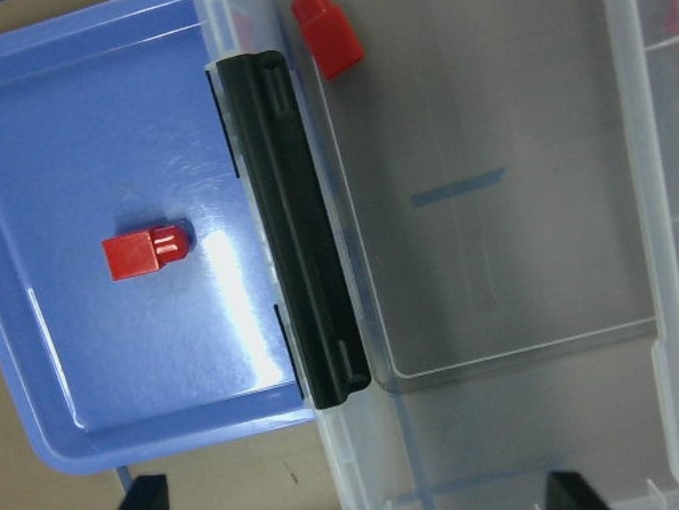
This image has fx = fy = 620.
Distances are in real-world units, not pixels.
How far off is point [510, 153] from point [273, 486]? Tell me briefly.

From point [273, 486] to point [510, 153] it is 0.332 metres.

Compute the depth of point [60, 241] in camera coordinates. Tell me briefly.

Point [60, 241] lies at roughly 0.479 metres from the camera.

Depth estimate for point [438, 450], please. Tell me briefly.

The photo places point [438, 450] at a depth of 0.512 metres.

